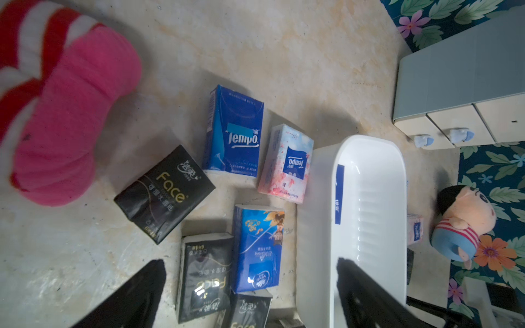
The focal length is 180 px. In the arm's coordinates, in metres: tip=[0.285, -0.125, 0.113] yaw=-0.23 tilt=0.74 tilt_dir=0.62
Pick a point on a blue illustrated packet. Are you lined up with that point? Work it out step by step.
Blue illustrated packet: pixel (257, 221)
Where the gripper would land if lowered straight down: (201, 225)
Gap right in the image ≈ 0.046 m
Gap up in the image ≈ 0.004 m
Image right, in the arm's axes = (cos(yaw), sin(yaw)) = (cos(-0.23), sin(-0.23)) = (0.974, -0.228)
Image up, in the arm's axes = (-sin(yaw), cos(yaw)) = (0.228, 0.974)
Move = gap right × image right + gap up × image up = 0.046 × (0.974, -0.228) + 0.004 × (0.228, 0.974) = (0.046, -0.007) m
Goal = tip + move = (0.285, -0.125) + (0.046, -0.007) = (0.331, -0.132) m
Distance to move = √(0.046² + (-0.007)²) = 0.047 m
Lined up (within 0.02 m)? 0.047 ≥ 0.02, so no
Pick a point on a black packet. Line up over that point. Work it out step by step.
Black packet: pixel (168, 192)
Where the gripper would land if lowered straight down: (201, 225)
Gap right in the image ≈ -0.034 m
Gap up in the image ≈ 0.034 m
Image right, in the arm's axes = (cos(yaw), sin(yaw)) = (cos(-0.23), sin(-0.23)) = (0.974, -0.228)
Image up, in the arm's axes = (-sin(yaw), cos(yaw)) = (0.228, 0.974)
Move = gap right × image right + gap up × image up = -0.034 × (0.974, -0.228) + 0.034 × (0.228, 0.974) = (-0.025, 0.041) m
Goal = tip + move = (0.285, -0.125) + (-0.025, 0.041) = (0.260, -0.084) m
Distance to move = √((-0.025)² + 0.041²) = 0.048 m
Lined up already (within 0.02 m)? 0.048 ≥ 0.02, so no
